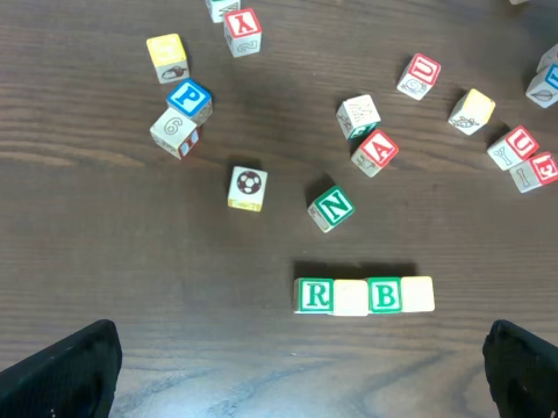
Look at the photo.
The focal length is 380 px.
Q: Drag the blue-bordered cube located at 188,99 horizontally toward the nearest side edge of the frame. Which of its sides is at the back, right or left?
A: right
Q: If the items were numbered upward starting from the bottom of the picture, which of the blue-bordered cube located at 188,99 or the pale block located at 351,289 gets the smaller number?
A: the pale block
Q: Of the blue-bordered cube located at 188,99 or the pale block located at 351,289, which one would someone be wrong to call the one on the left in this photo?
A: the pale block
